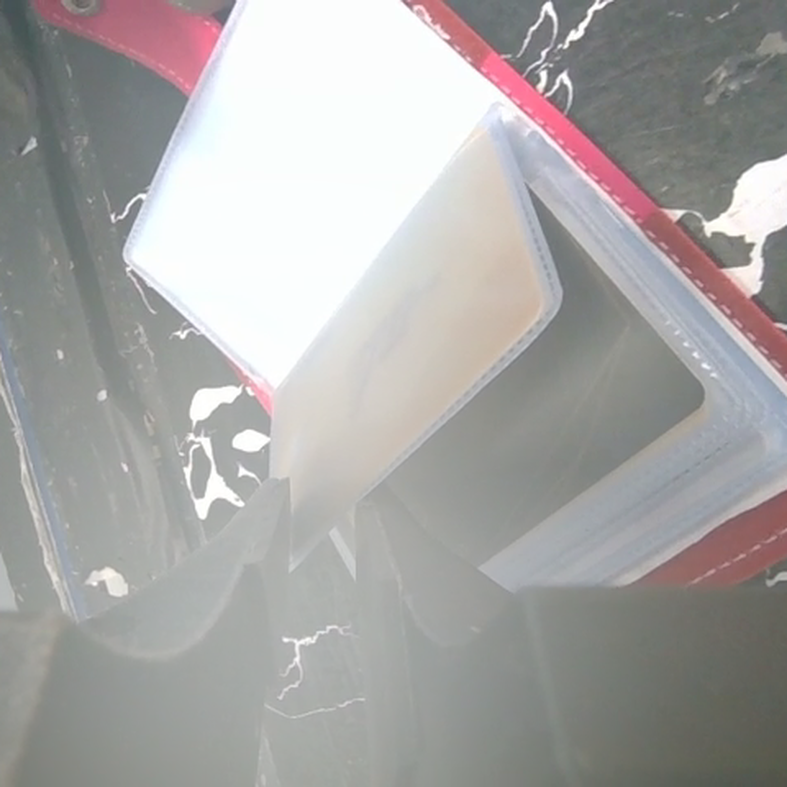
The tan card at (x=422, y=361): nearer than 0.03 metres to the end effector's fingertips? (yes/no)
No
